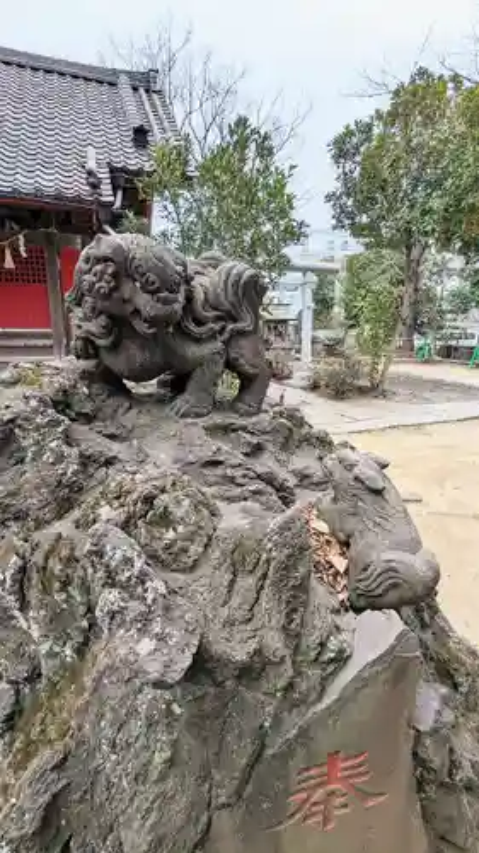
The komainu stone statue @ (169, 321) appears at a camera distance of 8.8 feet.
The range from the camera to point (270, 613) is 7.0 feet.
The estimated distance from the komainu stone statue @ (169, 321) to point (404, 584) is 3.7 feet.
